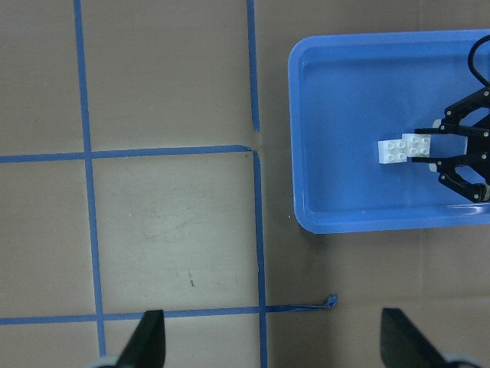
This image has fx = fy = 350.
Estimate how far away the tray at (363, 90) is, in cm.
47.6
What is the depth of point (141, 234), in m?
0.517
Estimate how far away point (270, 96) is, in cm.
50.5
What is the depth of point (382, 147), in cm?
49.7
